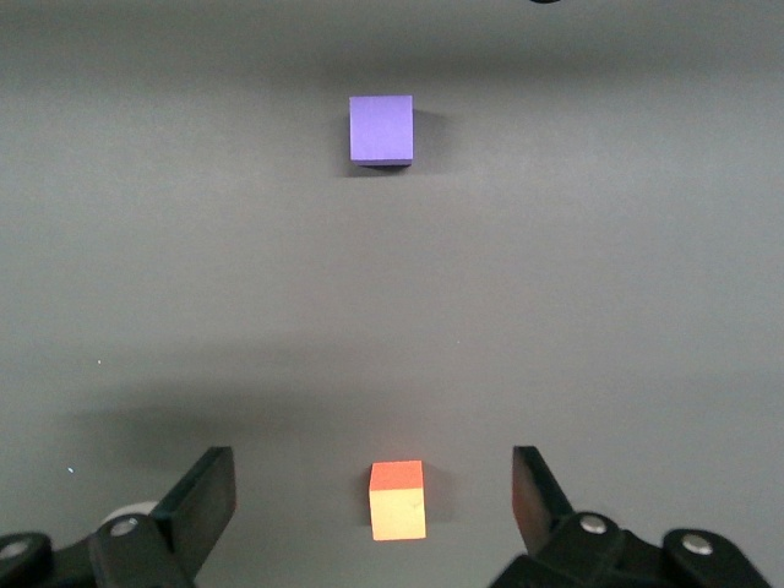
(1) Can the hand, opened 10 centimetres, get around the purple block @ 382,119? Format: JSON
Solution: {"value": true}
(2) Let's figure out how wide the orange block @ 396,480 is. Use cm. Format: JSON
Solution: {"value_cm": 6}
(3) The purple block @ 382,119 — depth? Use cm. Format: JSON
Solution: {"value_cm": 46}
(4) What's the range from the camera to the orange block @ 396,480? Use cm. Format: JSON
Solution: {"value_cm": 54}
